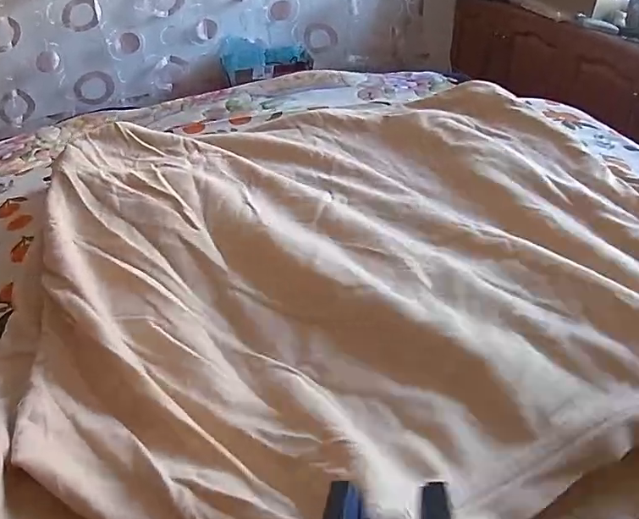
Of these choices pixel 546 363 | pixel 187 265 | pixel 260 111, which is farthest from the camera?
pixel 260 111

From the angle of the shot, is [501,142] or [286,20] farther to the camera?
[286,20]

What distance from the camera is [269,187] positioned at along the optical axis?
0.301 metres

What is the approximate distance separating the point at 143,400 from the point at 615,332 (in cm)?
19.1

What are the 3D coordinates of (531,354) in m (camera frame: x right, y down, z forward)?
(0.082, 0.035, 0.189)

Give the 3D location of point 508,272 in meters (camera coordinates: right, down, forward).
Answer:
(0.088, 0.004, 0.236)

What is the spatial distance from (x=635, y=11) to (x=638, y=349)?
6.300ft

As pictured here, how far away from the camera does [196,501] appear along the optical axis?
129mm

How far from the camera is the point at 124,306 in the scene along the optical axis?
0.701 ft

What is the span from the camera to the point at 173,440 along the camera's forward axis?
0.153 metres

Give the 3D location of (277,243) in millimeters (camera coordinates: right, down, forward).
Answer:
(-20, -8, 247)

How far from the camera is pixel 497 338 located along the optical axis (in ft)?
0.641

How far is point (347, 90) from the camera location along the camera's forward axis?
1.397m

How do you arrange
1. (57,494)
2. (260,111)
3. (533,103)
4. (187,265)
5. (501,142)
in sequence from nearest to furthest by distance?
(57,494) → (187,265) → (501,142) → (533,103) → (260,111)

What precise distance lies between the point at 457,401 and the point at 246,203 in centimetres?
16.3

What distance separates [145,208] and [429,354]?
17.7cm

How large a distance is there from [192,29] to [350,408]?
2.038 m

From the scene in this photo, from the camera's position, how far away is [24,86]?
5.685 feet

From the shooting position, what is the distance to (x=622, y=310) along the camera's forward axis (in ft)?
0.678

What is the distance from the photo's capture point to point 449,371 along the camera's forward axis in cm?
18.3

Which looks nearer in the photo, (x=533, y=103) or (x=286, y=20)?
(x=533, y=103)

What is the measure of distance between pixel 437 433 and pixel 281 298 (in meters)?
0.089

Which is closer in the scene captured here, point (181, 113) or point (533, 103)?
point (533, 103)
